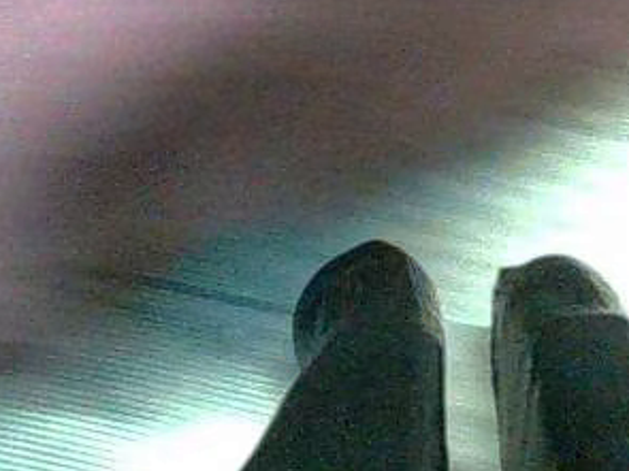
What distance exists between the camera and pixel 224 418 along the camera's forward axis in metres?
0.105

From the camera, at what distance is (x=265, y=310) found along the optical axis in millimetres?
104

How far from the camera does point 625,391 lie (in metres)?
0.066

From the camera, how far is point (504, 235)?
0.110m

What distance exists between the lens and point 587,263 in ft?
0.364

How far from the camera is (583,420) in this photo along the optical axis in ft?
0.207

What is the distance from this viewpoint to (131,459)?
0.344ft

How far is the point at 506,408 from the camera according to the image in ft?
0.283
